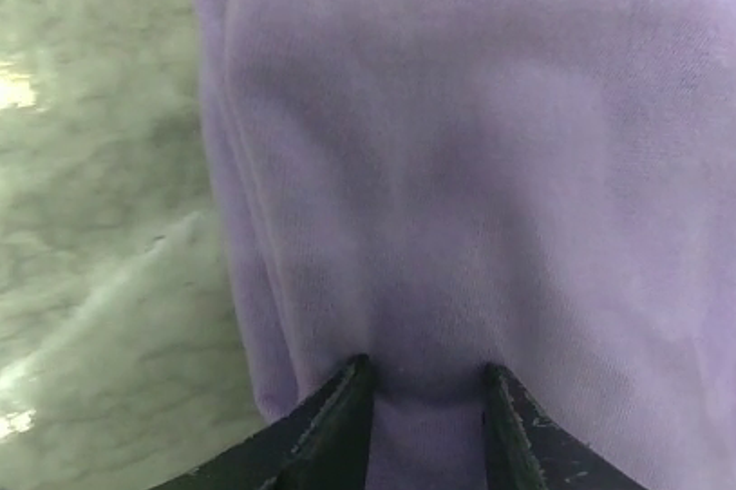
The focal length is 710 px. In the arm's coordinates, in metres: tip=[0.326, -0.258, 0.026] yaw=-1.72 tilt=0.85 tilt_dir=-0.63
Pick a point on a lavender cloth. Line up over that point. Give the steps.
Lavender cloth: at (662, 134)
Going straight down, the gripper lands at: (408, 368)
Gap right in the picture ≈ 0.064 m
Gap up in the picture ≈ 0.053 m
Picture right, in the arm's axes = (cos(yaw), sin(yaw)) = (cos(-1.72), sin(-1.72)) = (-0.149, -0.989)
Picture up, in the arm's axes = (-sin(yaw), cos(yaw)) = (0.989, -0.149)
Move = gap right * picture right + gap up * picture up = 0.064 * (-0.149, -0.989) + 0.053 * (0.989, -0.149) = (0.043, -0.071) m
Target = tip + move = (0.326, -0.258) + (0.043, -0.071) = (0.369, -0.329) m
Length of the move = sqrt(0.043^2 + (-0.071)^2) = 0.083 m
Lined up before moving (within 0.02 m)? 0.083 >= 0.02, so no
